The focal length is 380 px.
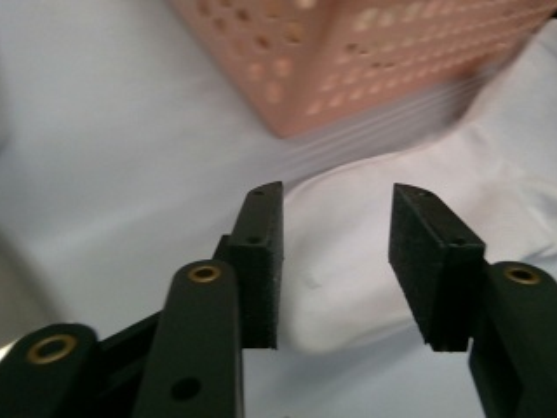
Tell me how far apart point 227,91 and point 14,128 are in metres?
0.092

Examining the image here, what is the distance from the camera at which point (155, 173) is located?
157mm

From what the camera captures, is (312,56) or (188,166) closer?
(312,56)

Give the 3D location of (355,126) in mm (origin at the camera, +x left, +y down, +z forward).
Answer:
(-44, -47, 211)

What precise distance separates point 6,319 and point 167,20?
0.169m

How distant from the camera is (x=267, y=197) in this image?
0.099 meters

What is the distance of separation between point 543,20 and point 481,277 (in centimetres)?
31.1

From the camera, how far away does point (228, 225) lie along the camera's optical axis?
154 millimetres

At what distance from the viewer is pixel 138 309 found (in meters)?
0.127

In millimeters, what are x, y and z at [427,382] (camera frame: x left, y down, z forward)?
(-58, 67, 142)

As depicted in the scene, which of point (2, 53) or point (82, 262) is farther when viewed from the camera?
point (2, 53)

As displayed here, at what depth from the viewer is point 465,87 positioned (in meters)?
0.271

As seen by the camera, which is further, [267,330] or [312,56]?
[312,56]

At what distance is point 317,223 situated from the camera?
0.527 feet

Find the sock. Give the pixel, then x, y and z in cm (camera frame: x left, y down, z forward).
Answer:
(342, 269), at (-2.6, 2.4, 15.1)

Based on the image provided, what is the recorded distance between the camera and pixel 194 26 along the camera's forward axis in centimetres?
20.2

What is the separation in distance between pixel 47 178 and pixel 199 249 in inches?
2.38

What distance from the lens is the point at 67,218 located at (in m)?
0.136
